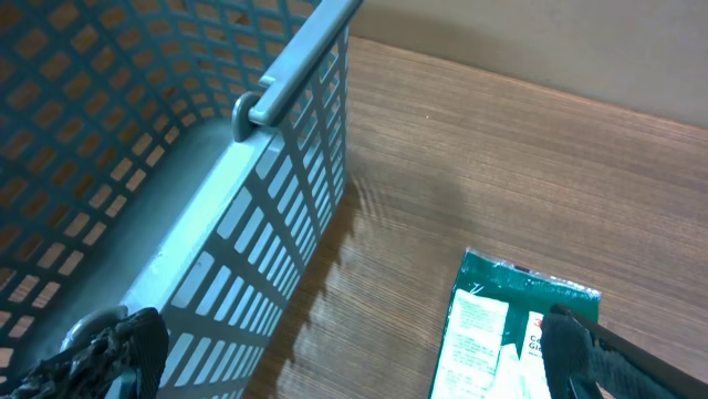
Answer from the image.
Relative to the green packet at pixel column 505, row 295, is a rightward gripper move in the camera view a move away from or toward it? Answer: toward
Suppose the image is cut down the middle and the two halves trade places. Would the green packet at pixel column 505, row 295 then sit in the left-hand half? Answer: yes
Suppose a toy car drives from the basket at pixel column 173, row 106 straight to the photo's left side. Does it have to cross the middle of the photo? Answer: no
